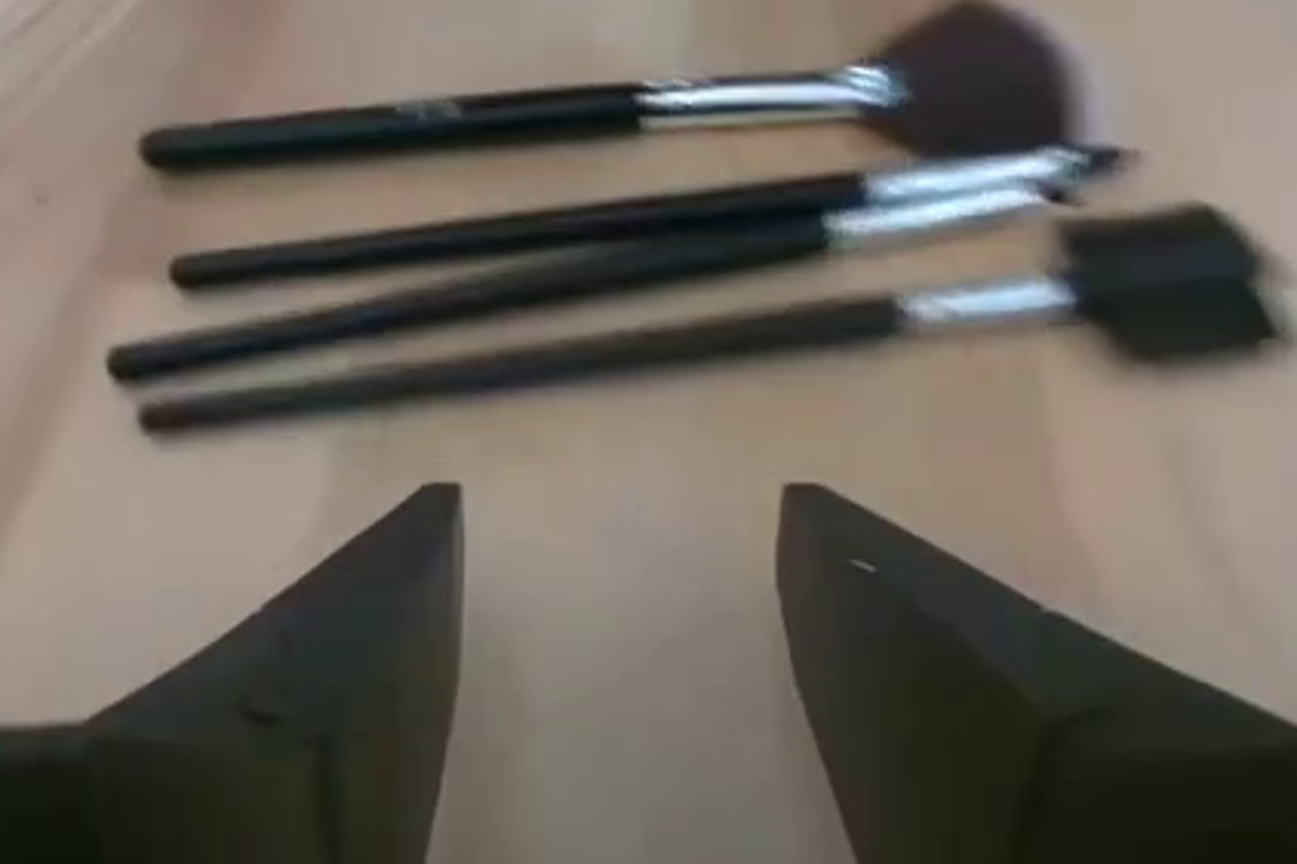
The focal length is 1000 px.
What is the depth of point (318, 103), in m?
0.175
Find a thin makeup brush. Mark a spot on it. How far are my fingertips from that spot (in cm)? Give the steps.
Where the fingertips would meet: at (633, 527), depth ~ 10.9 cm
Thin makeup brush: at (1052, 167), depth ~ 15.0 cm
Forward = object depth - fingertip depth = 15.0 - 10.9 = 4.1 cm
Right of the fingertips ~ 6.7 cm
Down from the fingertips ~ -4.7 cm
Total distance = sqrt(forward**2 + right**2 + down**2) = sqrt(4.1**2 + 6.7**2 + (-4.7)**2) = 9.2 cm
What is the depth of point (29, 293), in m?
0.155
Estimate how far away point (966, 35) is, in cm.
16.9
